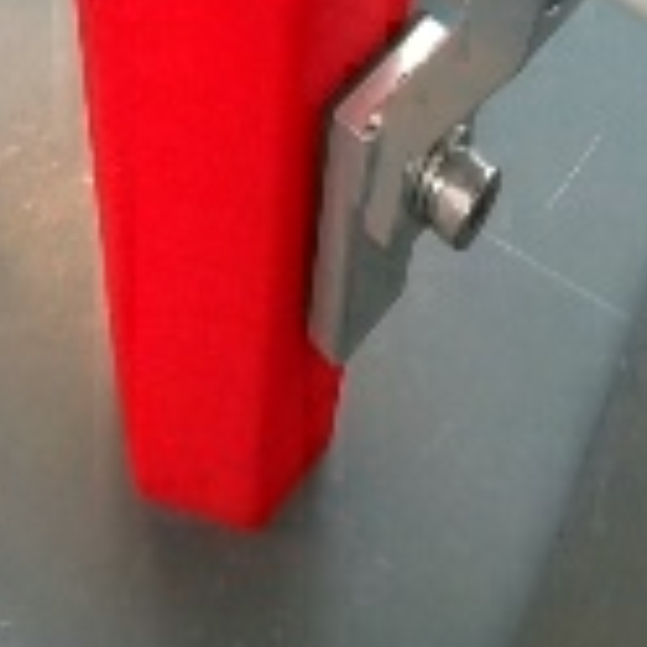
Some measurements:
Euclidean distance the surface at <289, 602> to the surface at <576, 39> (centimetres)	16.4
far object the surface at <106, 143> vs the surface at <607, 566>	surface at <607, 566>
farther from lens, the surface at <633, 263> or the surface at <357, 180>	surface at <633, 263>
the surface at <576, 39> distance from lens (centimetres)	25.8
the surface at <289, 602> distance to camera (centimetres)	16.3
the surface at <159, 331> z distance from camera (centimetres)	14.0
